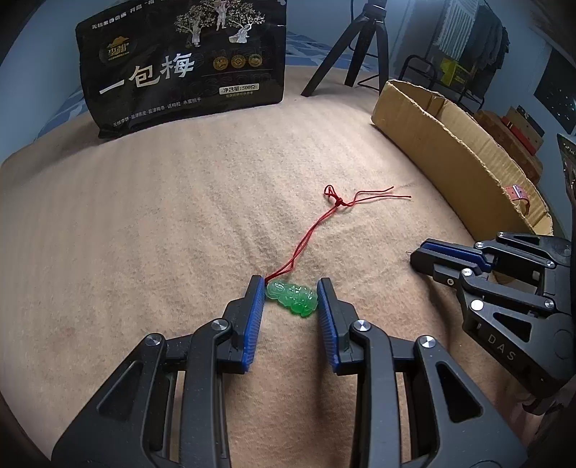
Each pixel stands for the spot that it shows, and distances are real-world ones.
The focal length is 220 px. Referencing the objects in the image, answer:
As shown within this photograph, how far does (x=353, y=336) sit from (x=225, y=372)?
0.163ft

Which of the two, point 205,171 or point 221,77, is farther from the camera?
point 221,77

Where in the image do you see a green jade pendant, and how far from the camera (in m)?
[292,298], 0.118 m

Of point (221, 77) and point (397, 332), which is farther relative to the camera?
point (221, 77)

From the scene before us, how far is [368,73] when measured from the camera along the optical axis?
0.434 m

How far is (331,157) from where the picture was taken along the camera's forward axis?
196mm

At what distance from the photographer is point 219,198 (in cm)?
15.2

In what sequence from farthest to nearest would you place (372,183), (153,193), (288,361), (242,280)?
1. (372,183)
2. (153,193)
3. (242,280)
4. (288,361)

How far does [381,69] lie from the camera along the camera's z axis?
0.230m

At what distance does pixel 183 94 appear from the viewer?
193mm

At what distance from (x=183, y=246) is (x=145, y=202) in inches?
2.08

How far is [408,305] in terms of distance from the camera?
12.4cm

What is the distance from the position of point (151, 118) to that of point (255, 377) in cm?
26.3

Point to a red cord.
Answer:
[317, 223]

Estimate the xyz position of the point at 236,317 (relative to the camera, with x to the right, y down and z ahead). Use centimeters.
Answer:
(-2.2, 3.7, 8.5)

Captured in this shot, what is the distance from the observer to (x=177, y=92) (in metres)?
0.189

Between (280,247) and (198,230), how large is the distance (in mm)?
54

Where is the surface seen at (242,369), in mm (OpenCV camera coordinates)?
(-16, 50, 65)

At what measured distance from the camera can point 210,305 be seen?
0.364ft
